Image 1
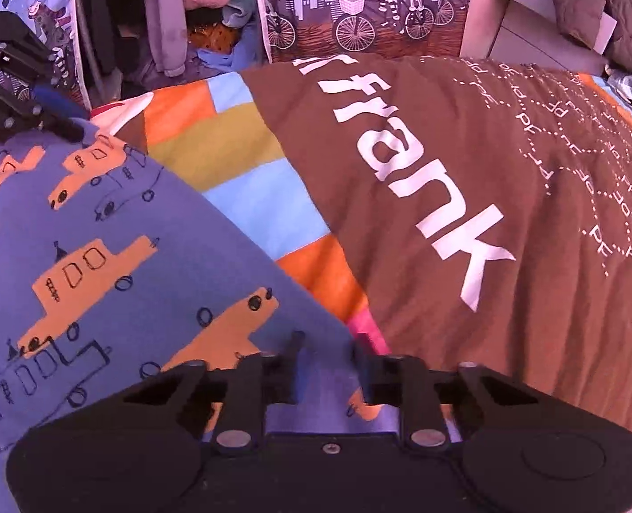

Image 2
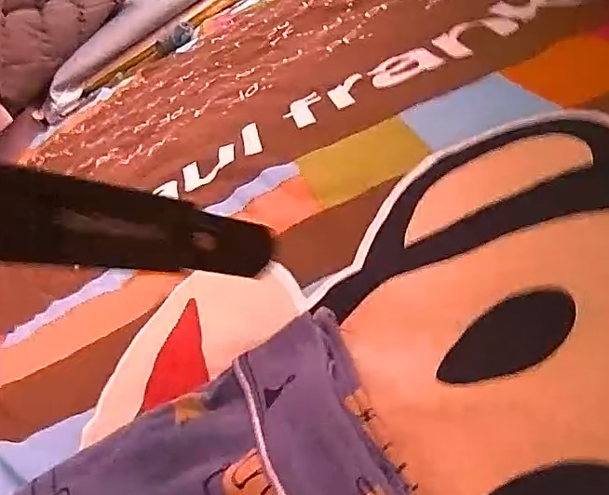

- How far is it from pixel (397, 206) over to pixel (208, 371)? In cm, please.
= 10.8
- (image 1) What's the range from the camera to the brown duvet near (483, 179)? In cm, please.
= 23.1
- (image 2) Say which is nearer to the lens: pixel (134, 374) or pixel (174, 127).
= pixel (134, 374)
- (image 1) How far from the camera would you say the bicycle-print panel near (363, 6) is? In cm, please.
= 58.7
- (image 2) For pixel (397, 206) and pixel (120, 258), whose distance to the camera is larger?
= pixel (397, 206)
